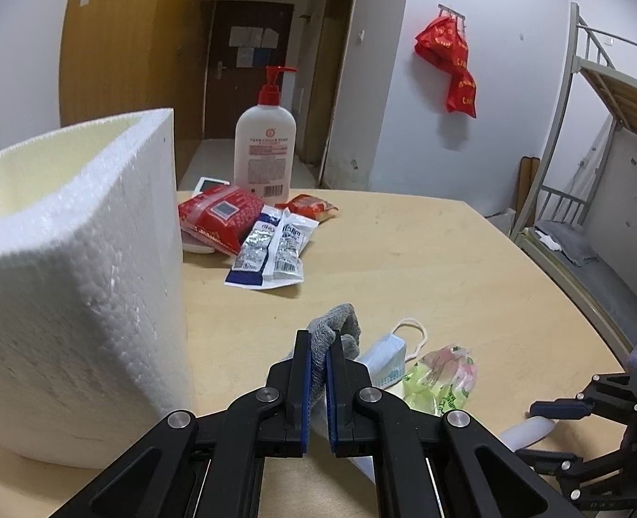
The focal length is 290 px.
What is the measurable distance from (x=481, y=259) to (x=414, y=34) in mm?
1453

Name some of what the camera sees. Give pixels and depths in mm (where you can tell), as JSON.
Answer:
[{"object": "pump lotion bottle", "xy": [264, 146], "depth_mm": 338}, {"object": "red snack pack", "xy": [217, 216], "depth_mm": 269}, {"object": "white foam box", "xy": [60, 267]}, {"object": "grey cloth", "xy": [338, 320], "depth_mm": 122}]

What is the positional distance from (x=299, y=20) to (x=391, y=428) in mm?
4193

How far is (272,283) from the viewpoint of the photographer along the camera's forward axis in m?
0.266

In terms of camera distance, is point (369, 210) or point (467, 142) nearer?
point (369, 210)

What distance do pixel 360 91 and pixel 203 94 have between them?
258.2cm

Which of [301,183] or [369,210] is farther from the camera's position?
[301,183]

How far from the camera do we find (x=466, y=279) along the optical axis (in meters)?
0.331

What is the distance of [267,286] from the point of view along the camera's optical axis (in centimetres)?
26.3

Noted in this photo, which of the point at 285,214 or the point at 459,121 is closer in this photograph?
the point at 285,214

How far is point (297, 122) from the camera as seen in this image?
3.178m

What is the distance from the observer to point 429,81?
1308mm

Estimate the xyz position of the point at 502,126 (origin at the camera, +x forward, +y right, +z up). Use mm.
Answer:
(1570, 1313, 955)

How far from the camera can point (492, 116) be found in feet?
4.956

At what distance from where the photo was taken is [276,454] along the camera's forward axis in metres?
0.063

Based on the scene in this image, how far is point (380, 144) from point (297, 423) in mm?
1632

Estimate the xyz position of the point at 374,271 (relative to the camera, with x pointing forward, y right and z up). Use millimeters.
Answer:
(317, 62, -14)

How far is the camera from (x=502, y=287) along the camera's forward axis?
328 millimetres
